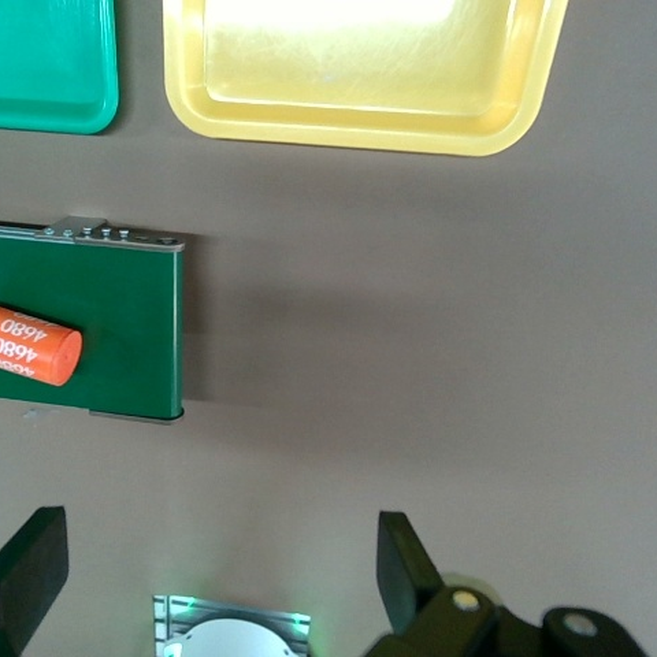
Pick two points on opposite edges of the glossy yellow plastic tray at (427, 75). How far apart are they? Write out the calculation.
Real size ≈ 26.4 cm
Edges: (166, 78), (546, 78)
Size in pixels = 546 - 166 = 380 px
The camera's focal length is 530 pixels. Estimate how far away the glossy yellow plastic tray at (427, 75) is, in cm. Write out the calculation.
Depth = focal length · real size / size in pixels = 530 · 26.4 / 380 = 36.8 cm
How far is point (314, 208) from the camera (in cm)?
43.7
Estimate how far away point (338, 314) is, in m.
0.473
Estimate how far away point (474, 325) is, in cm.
46.2
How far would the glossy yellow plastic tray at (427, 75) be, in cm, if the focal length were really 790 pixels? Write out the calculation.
Depth = focal length · real size / size in pixels = 790 · 26.4 / 380 = 54.9 cm
